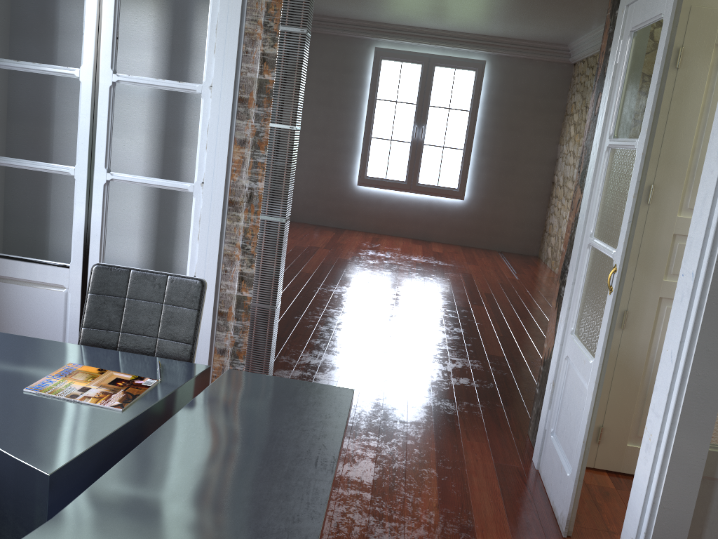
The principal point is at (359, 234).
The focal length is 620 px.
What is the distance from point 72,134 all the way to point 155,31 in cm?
67

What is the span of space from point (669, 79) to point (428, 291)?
3.75 meters

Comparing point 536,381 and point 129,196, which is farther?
point 536,381

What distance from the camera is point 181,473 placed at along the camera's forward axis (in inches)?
58.4

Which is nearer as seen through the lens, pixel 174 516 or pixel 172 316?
pixel 174 516

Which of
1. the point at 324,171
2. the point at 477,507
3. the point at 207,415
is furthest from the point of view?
the point at 324,171

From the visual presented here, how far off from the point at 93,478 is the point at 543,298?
566 centimetres

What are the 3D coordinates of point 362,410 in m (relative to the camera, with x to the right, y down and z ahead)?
(0.02, 0.97, 3.42)

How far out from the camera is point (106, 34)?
8.77 ft

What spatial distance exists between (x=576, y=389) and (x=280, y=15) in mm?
2016

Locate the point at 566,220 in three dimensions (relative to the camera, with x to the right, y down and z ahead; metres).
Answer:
(2.64, -0.18, 7.91)

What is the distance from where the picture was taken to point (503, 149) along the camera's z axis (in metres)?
9.00

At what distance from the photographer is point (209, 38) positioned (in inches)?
104

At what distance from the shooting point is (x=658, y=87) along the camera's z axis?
7.28ft

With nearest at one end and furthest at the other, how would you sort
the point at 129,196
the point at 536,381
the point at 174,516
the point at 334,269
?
1. the point at 174,516
2. the point at 129,196
3. the point at 536,381
4. the point at 334,269

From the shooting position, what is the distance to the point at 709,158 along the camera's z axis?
5.63 ft

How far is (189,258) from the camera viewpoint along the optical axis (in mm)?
2806

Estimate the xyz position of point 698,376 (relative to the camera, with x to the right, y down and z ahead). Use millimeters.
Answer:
(941, 393, 1723)

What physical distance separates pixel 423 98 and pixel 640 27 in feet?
21.2

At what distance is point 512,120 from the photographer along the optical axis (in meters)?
8.92

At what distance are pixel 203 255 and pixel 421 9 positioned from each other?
562 centimetres

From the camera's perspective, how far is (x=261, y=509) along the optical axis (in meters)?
1.39

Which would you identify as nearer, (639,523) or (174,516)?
(174,516)
